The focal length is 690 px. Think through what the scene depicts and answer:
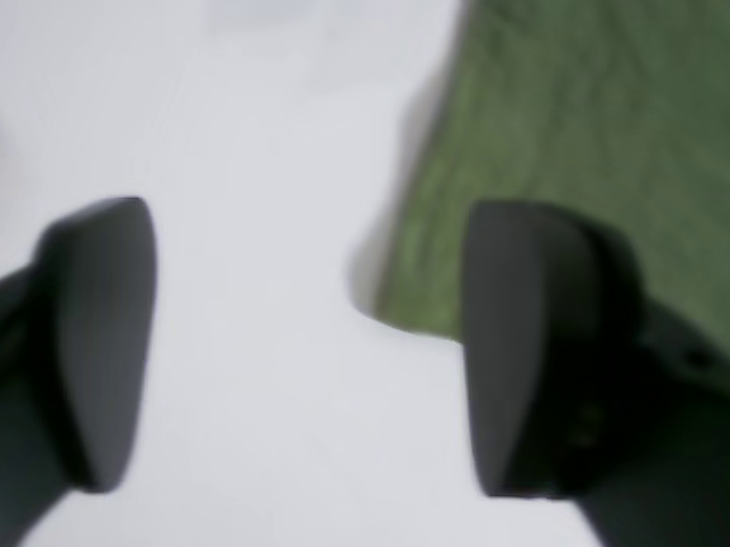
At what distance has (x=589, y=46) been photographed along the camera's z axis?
0.254m

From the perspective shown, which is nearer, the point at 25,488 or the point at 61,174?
the point at 25,488

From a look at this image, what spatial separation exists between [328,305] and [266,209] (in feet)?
0.111

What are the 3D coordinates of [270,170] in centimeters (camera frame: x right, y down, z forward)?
(-2.9, -3.1, 20.6)

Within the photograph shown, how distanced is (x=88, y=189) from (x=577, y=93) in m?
0.167

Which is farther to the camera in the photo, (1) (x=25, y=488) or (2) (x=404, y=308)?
(2) (x=404, y=308)

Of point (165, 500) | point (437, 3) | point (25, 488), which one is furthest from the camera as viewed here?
point (437, 3)

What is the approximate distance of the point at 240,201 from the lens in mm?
201

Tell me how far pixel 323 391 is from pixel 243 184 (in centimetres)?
6.5

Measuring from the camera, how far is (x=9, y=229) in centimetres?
17.8

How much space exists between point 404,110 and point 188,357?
0.104m

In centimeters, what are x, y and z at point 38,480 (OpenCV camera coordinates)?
(-4.2, 2.7, 8.5)

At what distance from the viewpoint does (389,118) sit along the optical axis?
0.728 feet

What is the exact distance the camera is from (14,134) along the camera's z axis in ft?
0.603

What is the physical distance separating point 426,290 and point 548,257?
0.418 feet

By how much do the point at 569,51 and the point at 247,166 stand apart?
125mm

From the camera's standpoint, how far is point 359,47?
0.224 m

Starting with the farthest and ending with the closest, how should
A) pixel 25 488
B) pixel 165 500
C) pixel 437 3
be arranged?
pixel 437 3 → pixel 165 500 → pixel 25 488

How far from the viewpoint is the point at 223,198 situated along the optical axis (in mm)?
200

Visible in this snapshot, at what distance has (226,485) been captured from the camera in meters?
0.182

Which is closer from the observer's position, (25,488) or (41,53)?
(25,488)

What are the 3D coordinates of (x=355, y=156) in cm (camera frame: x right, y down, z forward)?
(-0.4, -3.6, 21.6)

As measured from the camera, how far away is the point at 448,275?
0.216 metres
